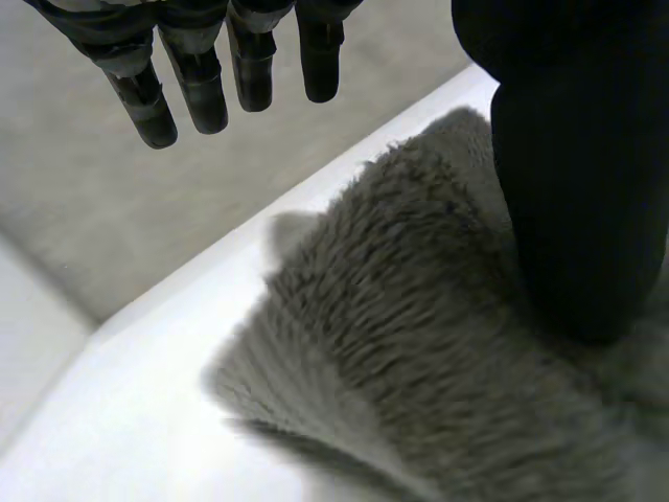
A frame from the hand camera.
**Find which of point (60, 340) and point (128, 390) lies farther from the camera.**
point (60, 340)

**Find which of point (451, 59) and point (51, 440) lies farther from the camera.**
point (451, 59)

**Find which of point (178, 362) and point (146, 177) lies farther from the camera.**
point (146, 177)

**Checking: how far is point (155, 272) from my camera right now, in centimeters?**
approx. 64.5 cm

**Report the point-to-point distance between point (51, 440) and point (178, 362). Give it in centimeters.**
approx. 14.2 cm

**Using depth, how far is point (451, 59) from point (155, 272), in centimeters?**
approx. 57.2 cm

